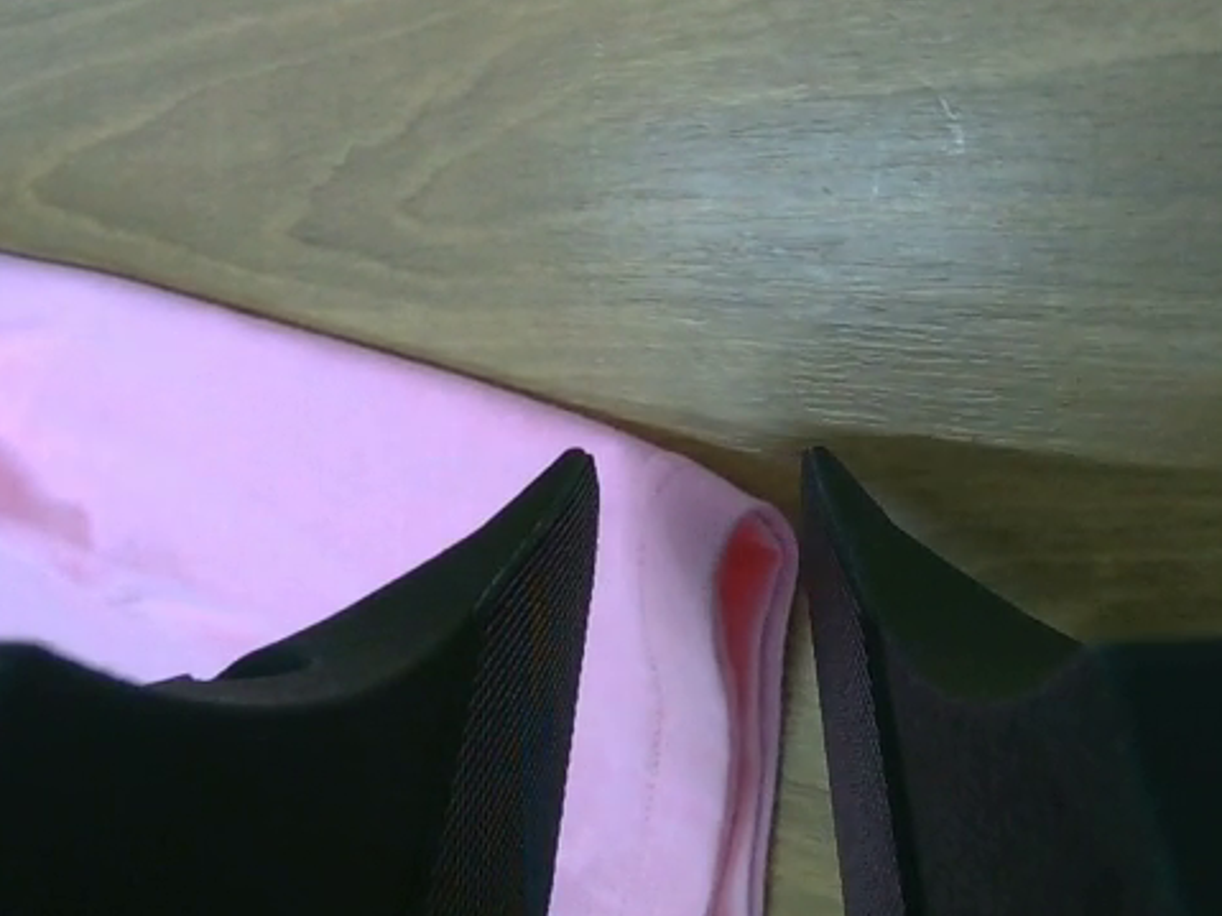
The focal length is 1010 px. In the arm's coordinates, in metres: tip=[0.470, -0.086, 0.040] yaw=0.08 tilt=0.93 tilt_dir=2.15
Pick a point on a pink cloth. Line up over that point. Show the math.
Pink cloth: pixel (161, 480)
Where the gripper would land: (769, 447)
Error right in the picture ≈ -0.194 m
Error up in the picture ≈ -0.029 m
Picture right, in the arm's axes = (cos(yaw), sin(yaw)) = (cos(0.08), sin(0.08)) = (0.997, 0.080)
Picture up, in the arm's axes = (-sin(yaw), cos(yaw)) = (-0.080, 0.997)
Move = error right × picture right + error up × picture up = -0.194 × (0.997, 0.080) + (-0.029) × (-0.080, 0.997) = (-0.191, -0.044) m
Target = tip + move = (0.470, -0.086) + (-0.191, -0.044) = (0.279, -0.130) m
Distance to move = √((-0.191)² + (-0.044)²) = 0.196 m
Lined up already (within 0.02 m)? 0.196 ≥ 0.02, so no
